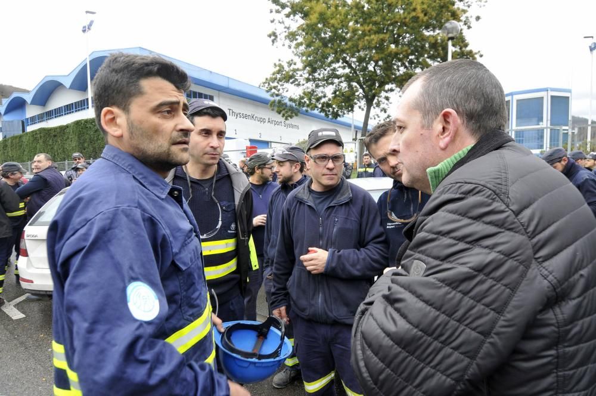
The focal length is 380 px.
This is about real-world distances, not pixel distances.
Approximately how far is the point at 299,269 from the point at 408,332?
1678 millimetres

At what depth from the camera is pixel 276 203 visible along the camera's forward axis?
389 cm

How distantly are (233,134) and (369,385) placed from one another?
38698 millimetres

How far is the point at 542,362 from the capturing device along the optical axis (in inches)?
39.5

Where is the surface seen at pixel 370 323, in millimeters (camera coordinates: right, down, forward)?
(218, 378, 1133)

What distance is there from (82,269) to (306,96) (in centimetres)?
2006

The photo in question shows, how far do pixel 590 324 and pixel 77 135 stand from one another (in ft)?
106

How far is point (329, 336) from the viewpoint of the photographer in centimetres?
253

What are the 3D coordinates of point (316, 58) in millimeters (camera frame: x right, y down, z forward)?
(921, -7050, 19031)

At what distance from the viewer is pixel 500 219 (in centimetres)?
100

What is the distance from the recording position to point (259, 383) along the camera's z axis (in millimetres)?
3674

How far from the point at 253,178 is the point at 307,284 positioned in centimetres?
287

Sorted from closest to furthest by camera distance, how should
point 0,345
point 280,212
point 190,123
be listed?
point 190,123 → point 280,212 → point 0,345

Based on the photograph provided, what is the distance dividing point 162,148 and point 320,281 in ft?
5.04

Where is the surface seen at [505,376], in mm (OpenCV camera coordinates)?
(570, 488, 1030)

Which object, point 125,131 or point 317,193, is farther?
point 317,193

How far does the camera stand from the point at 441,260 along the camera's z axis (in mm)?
1043

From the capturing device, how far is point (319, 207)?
9.03 feet

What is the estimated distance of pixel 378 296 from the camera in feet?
4.02

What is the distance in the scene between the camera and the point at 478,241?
100cm

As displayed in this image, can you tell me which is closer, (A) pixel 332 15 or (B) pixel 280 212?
(B) pixel 280 212

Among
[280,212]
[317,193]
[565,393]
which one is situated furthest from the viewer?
[280,212]

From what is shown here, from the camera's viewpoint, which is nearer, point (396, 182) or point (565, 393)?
point (565, 393)
